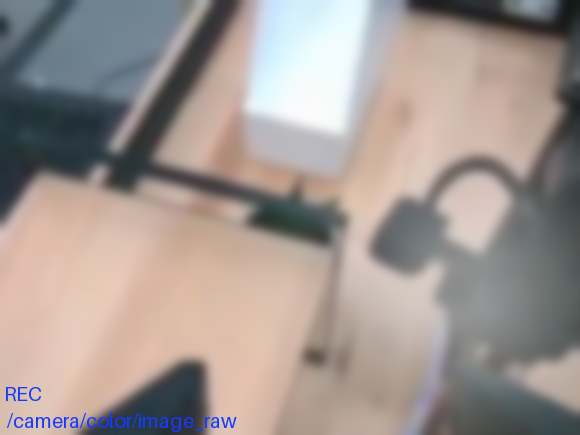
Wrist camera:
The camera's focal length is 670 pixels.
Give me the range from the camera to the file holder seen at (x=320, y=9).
542 mm from the camera.
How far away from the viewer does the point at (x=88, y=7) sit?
The point at (x=88, y=7) sits about 2051 mm away.
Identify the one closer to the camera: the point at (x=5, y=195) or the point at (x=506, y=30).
It's the point at (x=506, y=30).
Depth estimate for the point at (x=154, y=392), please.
Around 89 mm.
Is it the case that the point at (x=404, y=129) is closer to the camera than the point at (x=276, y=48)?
no
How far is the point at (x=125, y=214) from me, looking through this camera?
Approximately 404 mm.
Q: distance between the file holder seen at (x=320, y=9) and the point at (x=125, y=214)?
Best guess: 244 mm.
